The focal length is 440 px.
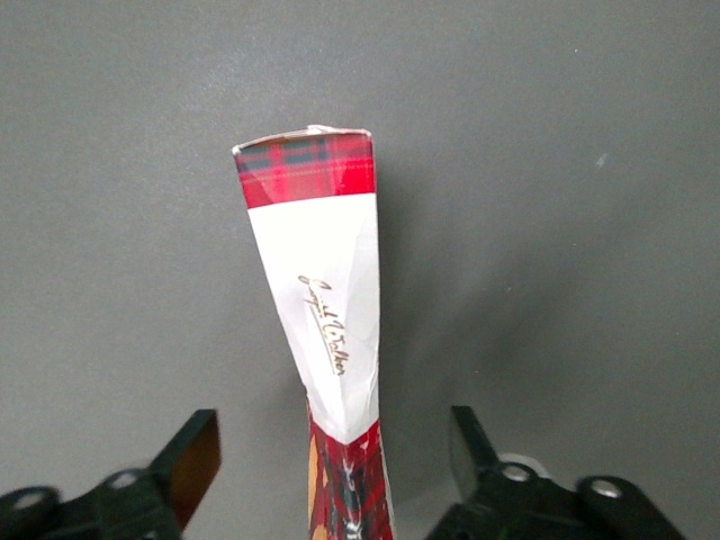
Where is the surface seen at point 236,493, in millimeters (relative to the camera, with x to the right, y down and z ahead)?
(-76, 131, 261)

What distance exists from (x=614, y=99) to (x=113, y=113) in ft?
0.843

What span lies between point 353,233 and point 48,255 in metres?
0.194

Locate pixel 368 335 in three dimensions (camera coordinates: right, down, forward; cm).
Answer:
(0.2, 1.8, 13.5)

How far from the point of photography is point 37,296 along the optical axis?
0.234 metres

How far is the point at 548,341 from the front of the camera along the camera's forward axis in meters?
0.251

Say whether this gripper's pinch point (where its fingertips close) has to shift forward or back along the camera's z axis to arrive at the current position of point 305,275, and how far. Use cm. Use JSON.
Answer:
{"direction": "back", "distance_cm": 3.6}

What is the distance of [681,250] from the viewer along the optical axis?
24.3 centimetres

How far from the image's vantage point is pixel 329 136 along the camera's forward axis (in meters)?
0.124

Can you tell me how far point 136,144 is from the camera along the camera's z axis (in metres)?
0.221

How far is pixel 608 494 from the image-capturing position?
0.095 metres

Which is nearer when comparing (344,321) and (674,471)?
(344,321)

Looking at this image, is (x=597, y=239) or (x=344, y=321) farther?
(x=597, y=239)

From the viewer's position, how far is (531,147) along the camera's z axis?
9.01 inches

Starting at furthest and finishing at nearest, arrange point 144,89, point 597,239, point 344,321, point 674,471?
point 674,471, point 597,239, point 144,89, point 344,321

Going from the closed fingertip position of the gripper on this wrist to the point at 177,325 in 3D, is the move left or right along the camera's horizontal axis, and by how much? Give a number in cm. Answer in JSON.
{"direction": "left", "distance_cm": 9.1}

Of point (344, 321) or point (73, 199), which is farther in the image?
point (73, 199)

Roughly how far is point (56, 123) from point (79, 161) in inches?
0.81

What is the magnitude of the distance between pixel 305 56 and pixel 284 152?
4.71 inches

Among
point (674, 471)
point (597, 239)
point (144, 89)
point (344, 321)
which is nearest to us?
point (344, 321)

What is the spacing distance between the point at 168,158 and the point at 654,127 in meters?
0.255

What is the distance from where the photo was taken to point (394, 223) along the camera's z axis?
0.767ft

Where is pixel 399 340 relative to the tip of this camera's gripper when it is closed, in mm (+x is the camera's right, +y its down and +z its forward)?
(33, -16, 84)

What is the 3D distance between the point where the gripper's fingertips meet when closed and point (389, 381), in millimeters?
93

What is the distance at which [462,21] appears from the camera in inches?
8.49

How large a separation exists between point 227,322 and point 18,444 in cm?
14.2

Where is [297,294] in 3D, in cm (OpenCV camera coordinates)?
(-1.9, 0.5, 12.9)
